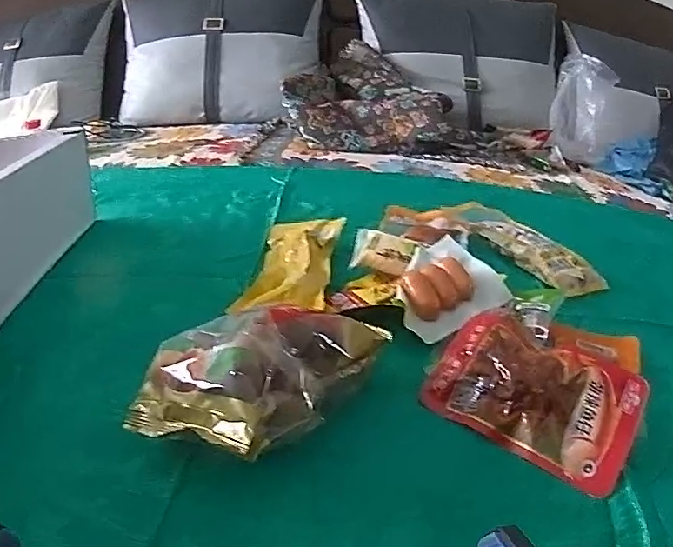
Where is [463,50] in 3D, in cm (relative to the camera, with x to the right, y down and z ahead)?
(35.7, -60.9, 134.0)

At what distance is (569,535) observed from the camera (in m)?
0.205

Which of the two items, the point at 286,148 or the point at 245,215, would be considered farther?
the point at 286,148

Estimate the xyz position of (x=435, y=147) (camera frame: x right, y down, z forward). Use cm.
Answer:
(21.8, -27.7, 113.7)

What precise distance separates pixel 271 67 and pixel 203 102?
0.656ft

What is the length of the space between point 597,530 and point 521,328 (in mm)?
132

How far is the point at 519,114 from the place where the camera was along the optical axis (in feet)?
4.460

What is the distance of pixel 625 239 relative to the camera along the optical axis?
0.603 meters

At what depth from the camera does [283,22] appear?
1.330m

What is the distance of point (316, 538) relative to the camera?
0.647 feet

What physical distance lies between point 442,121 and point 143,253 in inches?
32.65

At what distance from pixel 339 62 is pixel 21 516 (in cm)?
138.9

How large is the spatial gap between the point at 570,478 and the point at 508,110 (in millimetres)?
1295

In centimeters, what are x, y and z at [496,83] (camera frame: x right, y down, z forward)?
(44.2, -52.0, 134.9)

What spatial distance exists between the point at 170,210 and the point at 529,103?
45.19 inches

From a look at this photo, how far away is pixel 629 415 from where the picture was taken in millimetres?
249

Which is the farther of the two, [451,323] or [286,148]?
[286,148]

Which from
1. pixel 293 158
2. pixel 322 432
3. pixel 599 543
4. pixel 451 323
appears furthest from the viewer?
pixel 293 158

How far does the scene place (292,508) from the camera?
0.210 meters

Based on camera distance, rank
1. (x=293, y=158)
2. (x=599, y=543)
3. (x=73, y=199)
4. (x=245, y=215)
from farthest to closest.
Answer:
(x=293, y=158) → (x=245, y=215) → (x=73, y=199) → (x=599, y=543)

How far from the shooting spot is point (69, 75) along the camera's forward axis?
132.3cm

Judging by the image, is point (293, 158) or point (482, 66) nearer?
point (293, 158)

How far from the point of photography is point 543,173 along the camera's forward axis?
1159 mm
